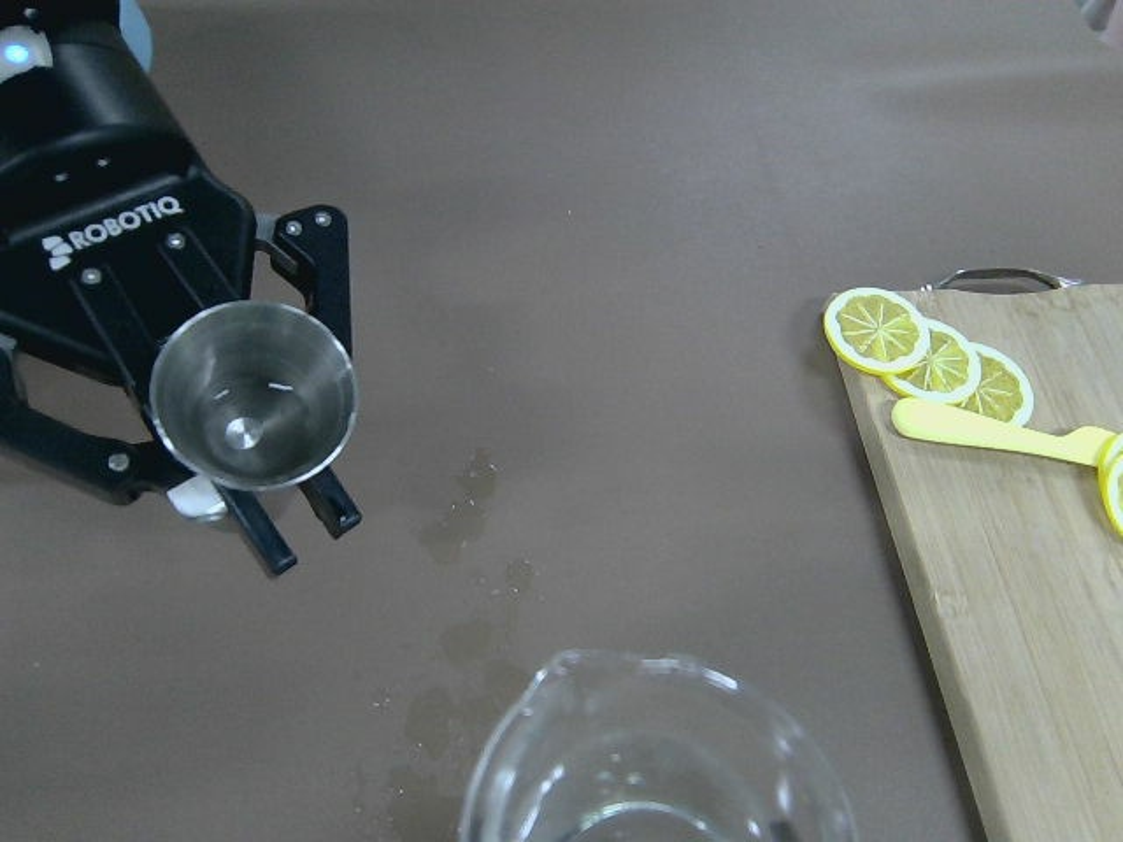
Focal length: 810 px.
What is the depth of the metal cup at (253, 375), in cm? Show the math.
Real size ≈ 4.8 cm
Edge pixels: (253, 302), (253, 490)
Apparent size = 490 - 302 = 188 px
Depth = focal length * real size / apparent size = 810 * 4.8 / 188 = 20.7 cm
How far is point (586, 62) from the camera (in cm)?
56.5
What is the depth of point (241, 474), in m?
0.21
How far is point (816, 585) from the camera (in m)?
0.41
